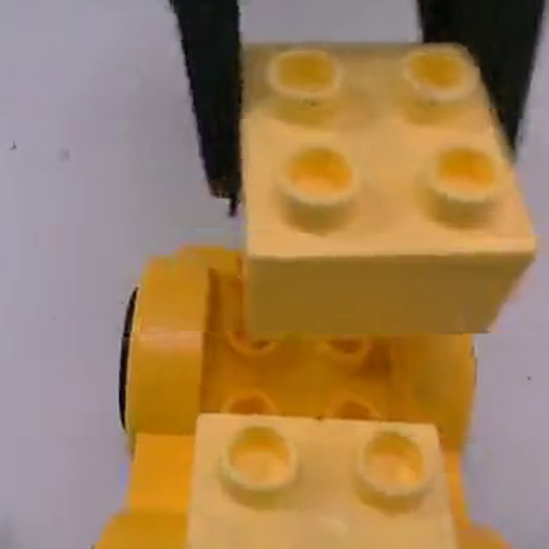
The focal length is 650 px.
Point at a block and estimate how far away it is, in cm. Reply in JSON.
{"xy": [389, 227], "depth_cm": 7.1}
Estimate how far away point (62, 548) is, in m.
0.108
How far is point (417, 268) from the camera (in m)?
0.072
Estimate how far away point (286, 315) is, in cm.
7.8
